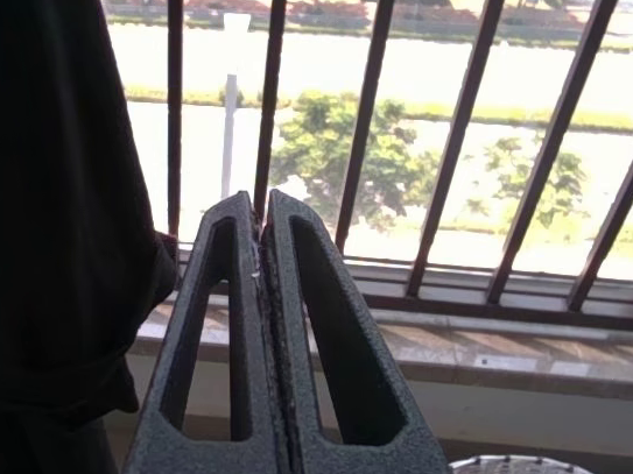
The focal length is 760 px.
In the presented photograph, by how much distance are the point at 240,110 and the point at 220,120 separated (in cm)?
3.7

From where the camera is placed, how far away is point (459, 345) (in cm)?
122.5

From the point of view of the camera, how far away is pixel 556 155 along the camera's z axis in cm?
110.8

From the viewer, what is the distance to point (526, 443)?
4.504ft

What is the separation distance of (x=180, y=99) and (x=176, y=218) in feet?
0.657

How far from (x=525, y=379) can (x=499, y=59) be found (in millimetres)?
479

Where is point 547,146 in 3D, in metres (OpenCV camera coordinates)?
(0.301, -0.123, 1.097)

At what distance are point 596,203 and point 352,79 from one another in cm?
41.7

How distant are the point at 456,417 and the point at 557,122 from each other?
52.3cm

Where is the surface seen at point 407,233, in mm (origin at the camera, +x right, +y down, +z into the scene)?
(132, -6, 1228)

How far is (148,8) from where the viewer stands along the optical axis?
989 mm

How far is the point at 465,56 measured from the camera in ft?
3.404

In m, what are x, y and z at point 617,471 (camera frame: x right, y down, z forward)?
(0.502, 0.402, 1.401)

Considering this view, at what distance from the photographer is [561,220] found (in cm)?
121.5

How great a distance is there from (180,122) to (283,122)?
149 millimetres

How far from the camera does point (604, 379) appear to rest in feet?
4.001

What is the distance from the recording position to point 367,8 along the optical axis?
0.995 meters

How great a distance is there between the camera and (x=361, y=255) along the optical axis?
1.251 meters
